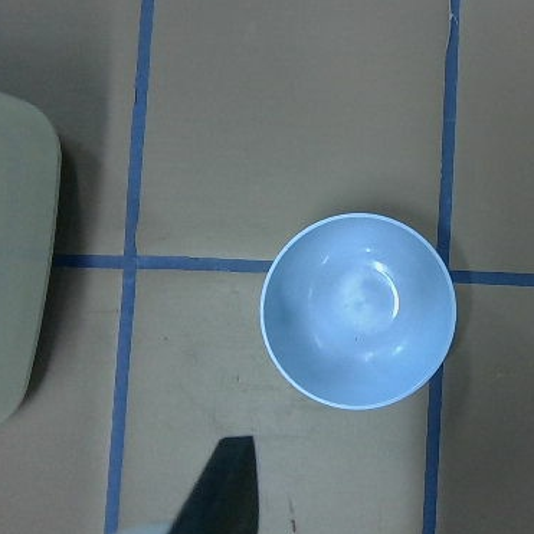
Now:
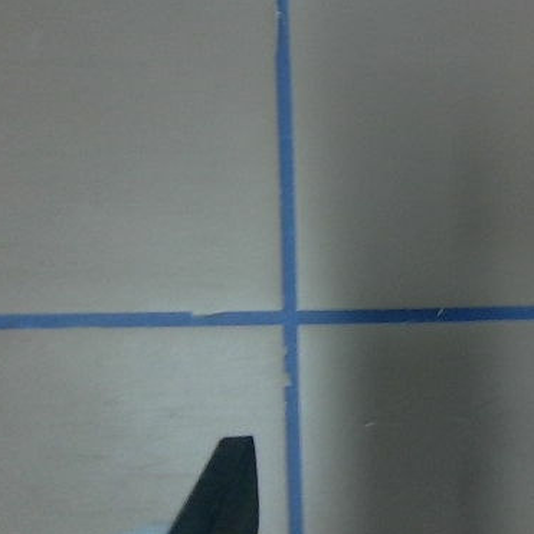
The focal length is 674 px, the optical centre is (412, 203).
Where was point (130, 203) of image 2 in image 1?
[314, 169]
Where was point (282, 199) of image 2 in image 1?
[442, 172]
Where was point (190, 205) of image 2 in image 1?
[364, 173]
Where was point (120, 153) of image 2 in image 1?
[308, 126]
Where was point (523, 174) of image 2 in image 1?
out of view
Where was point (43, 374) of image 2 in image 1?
[232, 311]
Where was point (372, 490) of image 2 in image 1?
[503, 432]
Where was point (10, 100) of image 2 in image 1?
[223, 77]
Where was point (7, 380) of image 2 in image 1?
[201, 313]
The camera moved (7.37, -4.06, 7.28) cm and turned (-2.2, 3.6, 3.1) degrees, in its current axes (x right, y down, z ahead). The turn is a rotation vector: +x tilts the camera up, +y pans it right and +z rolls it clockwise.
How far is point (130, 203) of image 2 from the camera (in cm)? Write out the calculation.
Same point in image 1: (314, 169)
Lens distortion: small
Without the rotation = (314, 169) rotated by (2.2, -3.6, -3.1) degrees = (268, 149)
Disparity in x = 268 - 130 = 138 px
Pixels from centre = 268 - 412 = -144 px
Depth = (focal length · move right - pixels from centre · move ahead) / disparity = (674 · 7.37 - (-144) · 7.28) / 138 = (4967.38 - (-1048.32)) / 138 = 6015.7 / 138 = 43.6 cm
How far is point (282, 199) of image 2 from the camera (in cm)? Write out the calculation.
Same point in image 1: (442, 172)
Lens distortion: small
Without the rotation = (442, 172) rotated by (2.2, -3.6, -3.1) degrees = (397, 146)
Disparity in x = 397 - 282 = 115 px
Pixels from centre = 397 - 412 = -15 px
Depth = (focal length · move right - pixels from centre · move ahead) / disparity = (674 · 7.37 - (-15) · 7.28) / 115 = (4967.38 - (-109.2)) / 115 = 5076.58 / 115 = 44.1 cm
